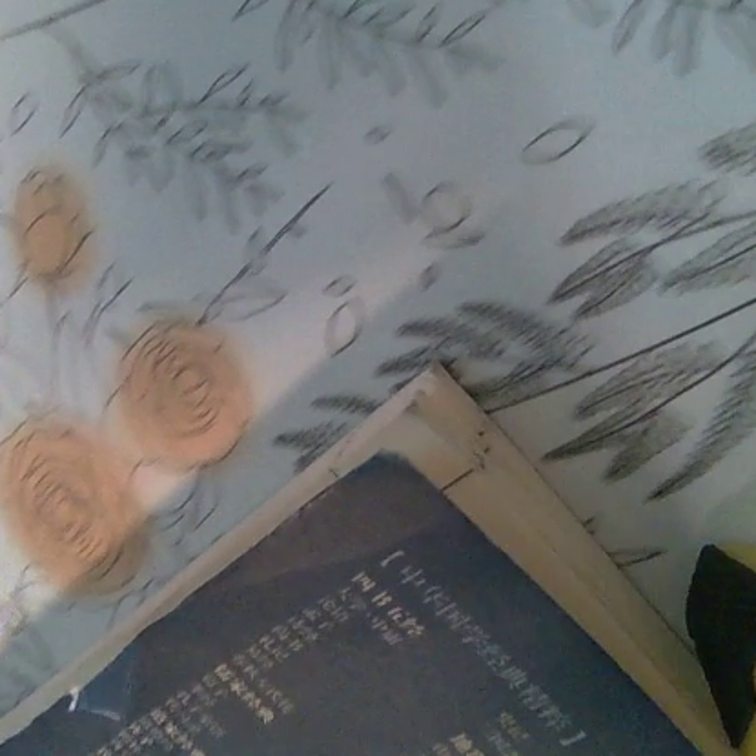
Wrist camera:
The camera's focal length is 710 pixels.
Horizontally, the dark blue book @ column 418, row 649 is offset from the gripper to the right.
